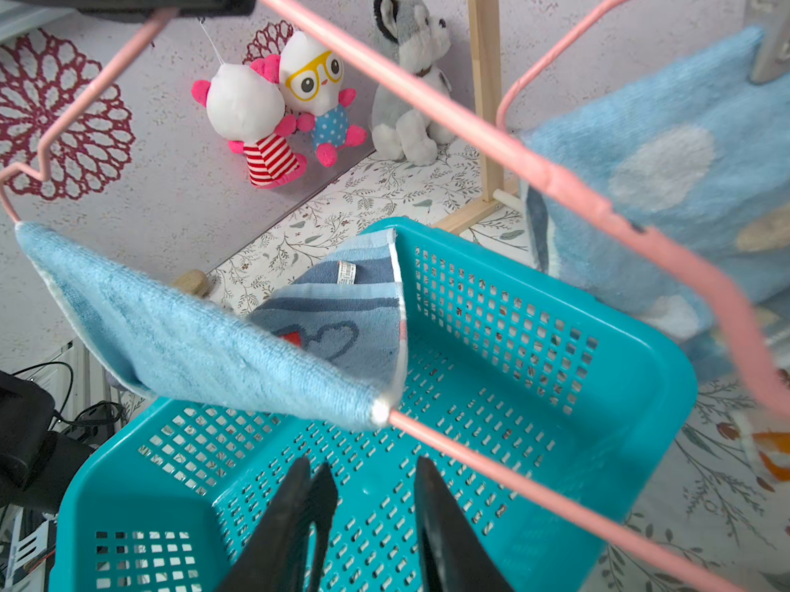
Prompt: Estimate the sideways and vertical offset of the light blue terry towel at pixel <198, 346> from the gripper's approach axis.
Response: left 4 inches, down 1 inch

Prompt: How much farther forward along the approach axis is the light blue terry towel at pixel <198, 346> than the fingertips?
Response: 4 inches

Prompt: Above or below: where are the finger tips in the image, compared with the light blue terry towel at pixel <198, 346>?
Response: below

